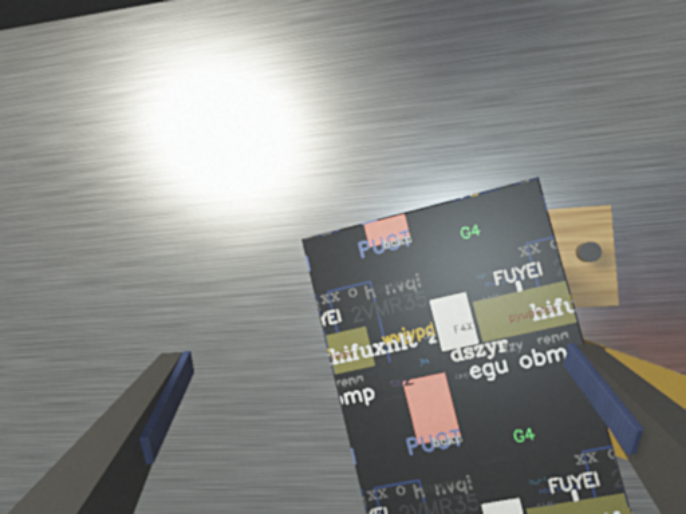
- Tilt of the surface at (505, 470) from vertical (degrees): 90 deg
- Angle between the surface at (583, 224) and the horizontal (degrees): 0 deg
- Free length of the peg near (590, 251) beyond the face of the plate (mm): 9mm
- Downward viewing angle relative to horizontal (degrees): 81 deg
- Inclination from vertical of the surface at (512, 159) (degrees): 90 deg
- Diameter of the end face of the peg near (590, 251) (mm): 13mm
